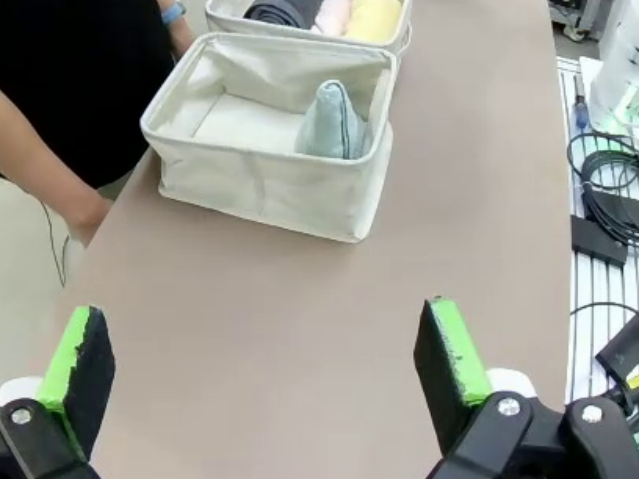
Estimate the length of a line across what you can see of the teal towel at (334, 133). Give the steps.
True size: about 6.8 cm
Endpoints: (327, 157), (347, 97)
Size in the image = sqrt((347 - 327)^2 + (157 - 97)^2) = 63 px
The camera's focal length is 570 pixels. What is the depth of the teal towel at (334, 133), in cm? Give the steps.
Depth = focal length * true size / size in the image = 570 * 6.8 / 63 = 61.5 cm
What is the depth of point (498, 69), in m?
0.883
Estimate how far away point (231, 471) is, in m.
0.504
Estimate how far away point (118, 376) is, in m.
0.576
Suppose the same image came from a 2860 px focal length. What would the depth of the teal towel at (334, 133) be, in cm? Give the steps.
Depth = focal length * true size / size in the image = 2860 * 6.8 / 63 = 308.7 cm
